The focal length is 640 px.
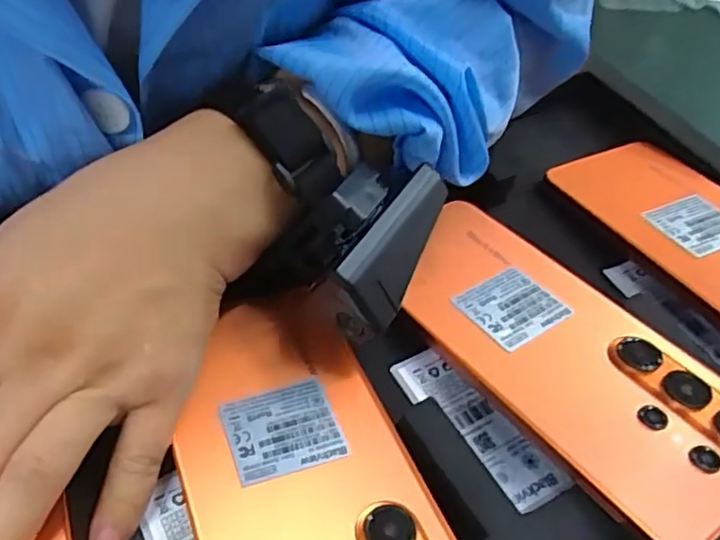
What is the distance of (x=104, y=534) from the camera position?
203mm

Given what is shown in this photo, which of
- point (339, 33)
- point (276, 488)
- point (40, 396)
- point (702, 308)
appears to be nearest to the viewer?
point (40, 396)

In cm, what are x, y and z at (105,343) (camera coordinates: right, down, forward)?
(-8.4, 2.4, 19.9)

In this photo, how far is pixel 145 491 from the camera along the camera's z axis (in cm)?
20.9

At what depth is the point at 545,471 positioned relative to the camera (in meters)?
0.26

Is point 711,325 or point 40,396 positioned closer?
point 40,396

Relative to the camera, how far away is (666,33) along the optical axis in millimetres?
540

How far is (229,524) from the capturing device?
0.20 m

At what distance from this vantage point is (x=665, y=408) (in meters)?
0.25

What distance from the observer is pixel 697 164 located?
1.177ft

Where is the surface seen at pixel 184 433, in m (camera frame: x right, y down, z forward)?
(-0.062, 0.058, 0.218)

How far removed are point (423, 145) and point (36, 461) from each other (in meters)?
0.17

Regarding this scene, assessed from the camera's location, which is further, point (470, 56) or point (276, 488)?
point (470, 56)

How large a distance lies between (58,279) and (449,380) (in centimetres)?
15.9

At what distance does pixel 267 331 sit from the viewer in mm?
262

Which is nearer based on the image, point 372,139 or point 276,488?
point 276,488

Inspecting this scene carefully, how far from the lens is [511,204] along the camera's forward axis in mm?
352

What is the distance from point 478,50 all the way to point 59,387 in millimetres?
208

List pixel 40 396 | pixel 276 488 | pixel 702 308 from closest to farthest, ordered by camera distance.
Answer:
pixel 40 396 < pixel 276 488 < pixel 702 308

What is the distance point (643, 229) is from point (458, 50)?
0.17m

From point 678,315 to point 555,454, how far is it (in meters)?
0.11

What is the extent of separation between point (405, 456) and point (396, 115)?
123 mm

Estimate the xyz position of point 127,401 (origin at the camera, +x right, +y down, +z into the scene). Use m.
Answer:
(-0.078, 0.044, 0.204)
